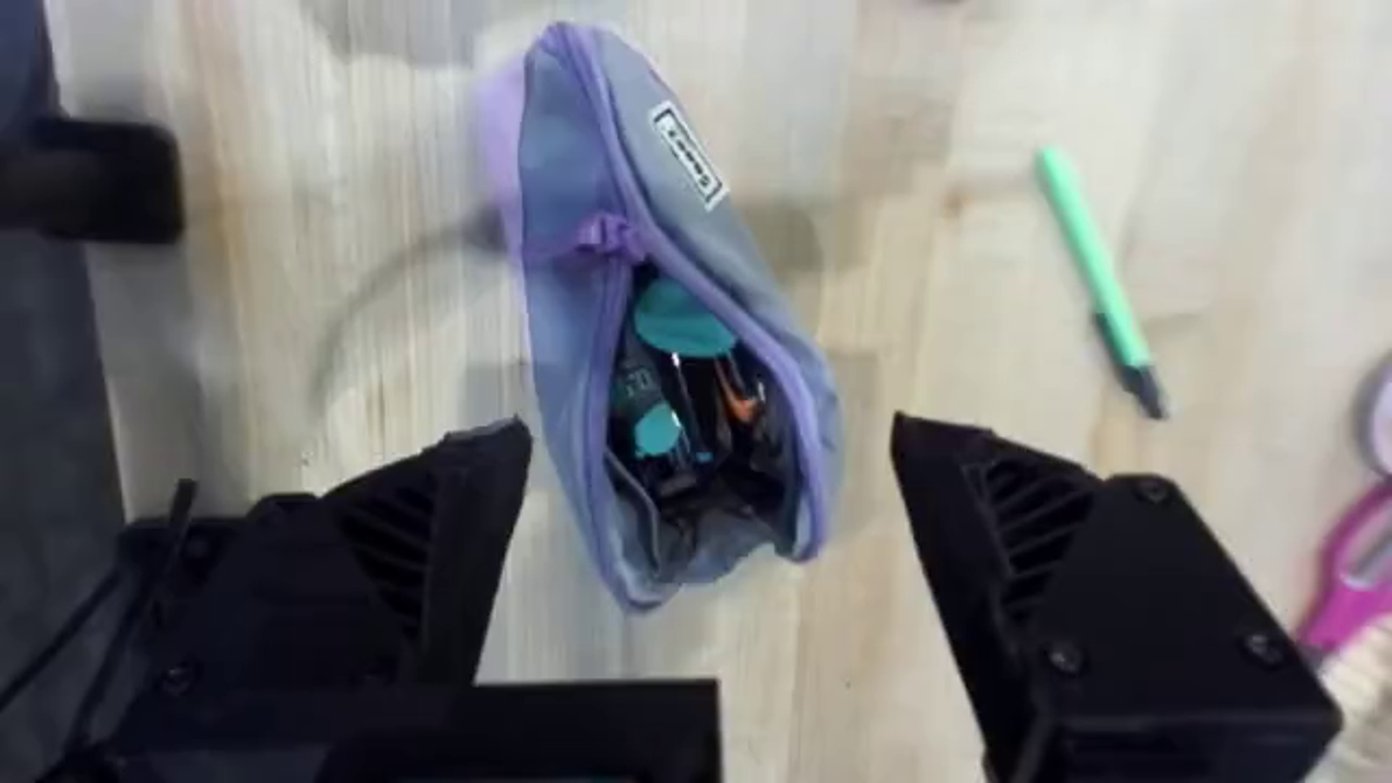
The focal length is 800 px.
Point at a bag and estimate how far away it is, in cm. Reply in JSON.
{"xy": [684, 373], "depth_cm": 32.5}
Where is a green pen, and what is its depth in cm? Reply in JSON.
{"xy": [1119, 327], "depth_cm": 36.6}
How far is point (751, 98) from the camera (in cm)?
33.1
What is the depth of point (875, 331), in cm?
36.5
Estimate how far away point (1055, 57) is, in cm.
33.6
